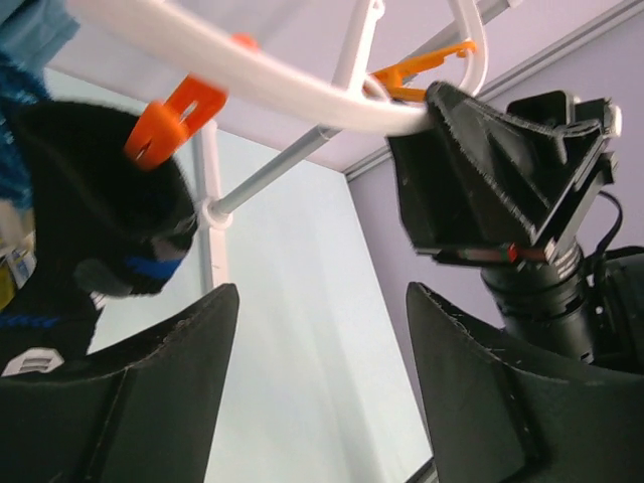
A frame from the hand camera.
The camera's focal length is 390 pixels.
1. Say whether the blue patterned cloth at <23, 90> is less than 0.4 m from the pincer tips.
yes
